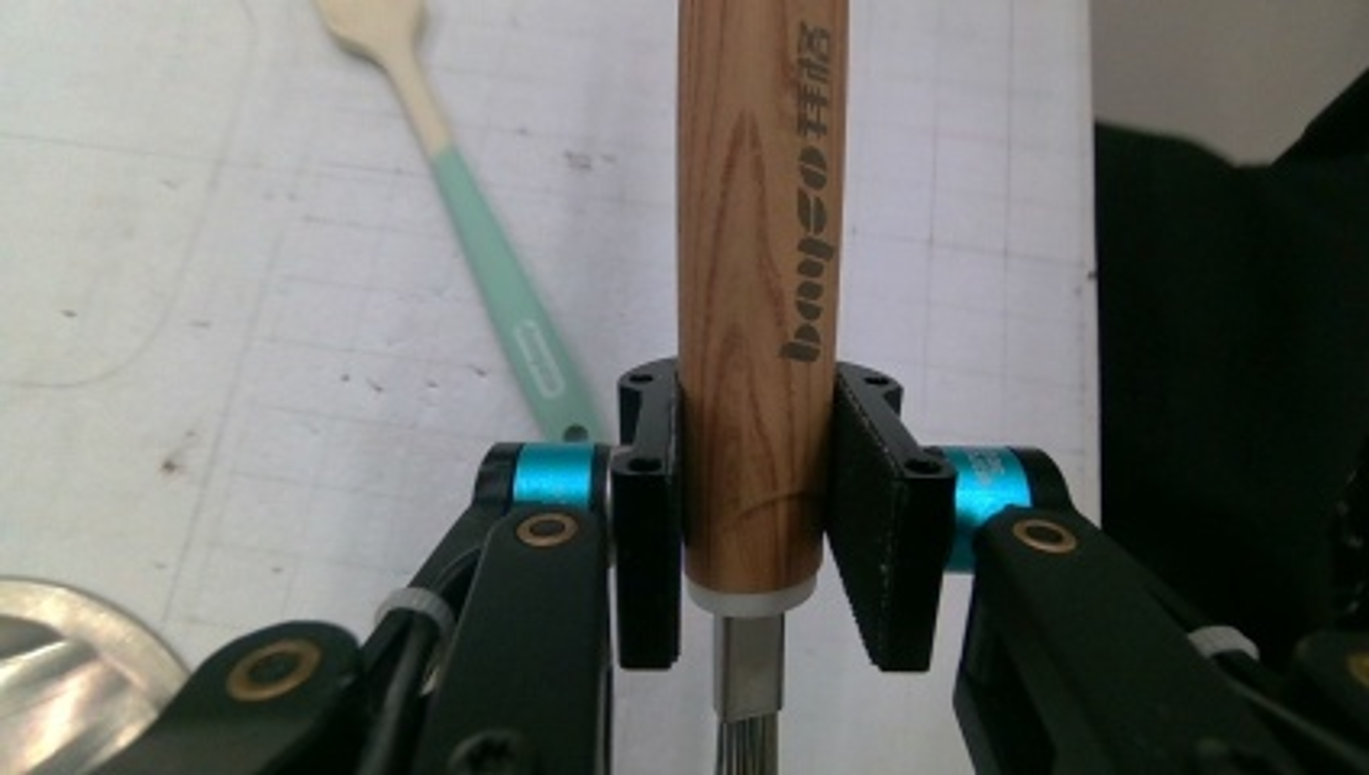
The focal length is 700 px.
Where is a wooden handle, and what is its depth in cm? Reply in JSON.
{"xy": [763, 46], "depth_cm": 7.8}
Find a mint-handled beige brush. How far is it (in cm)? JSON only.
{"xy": [556, 395], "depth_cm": 19.4}
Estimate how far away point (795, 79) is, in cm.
7.9
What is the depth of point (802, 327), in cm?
8.6
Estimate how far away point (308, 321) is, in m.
0.20
